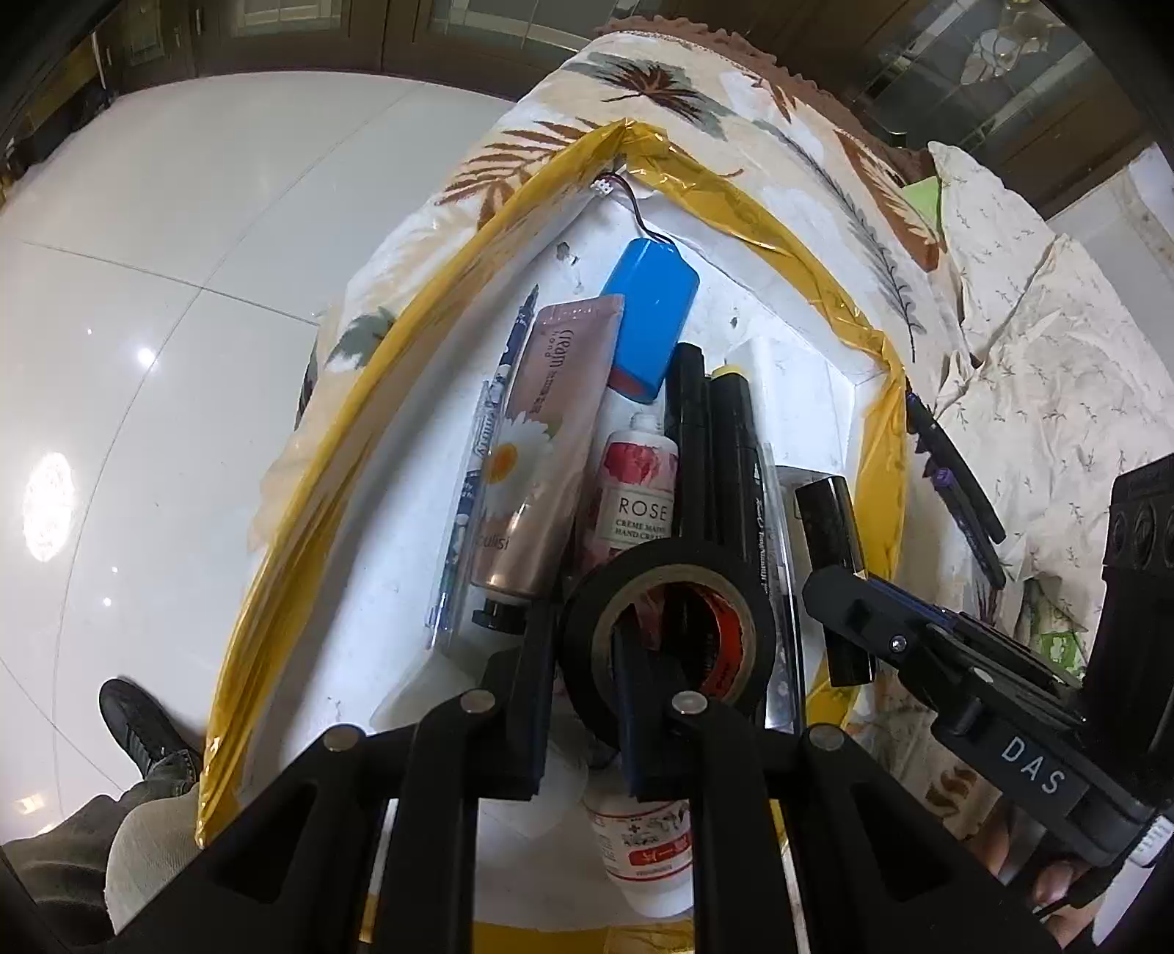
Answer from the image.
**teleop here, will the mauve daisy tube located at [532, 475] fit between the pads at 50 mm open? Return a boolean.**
true

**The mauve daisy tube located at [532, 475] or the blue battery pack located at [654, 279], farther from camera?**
the blue battery pack

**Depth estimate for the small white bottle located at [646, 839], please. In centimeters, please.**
10.4 cm

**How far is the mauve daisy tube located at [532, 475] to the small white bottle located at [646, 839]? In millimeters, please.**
115 mm

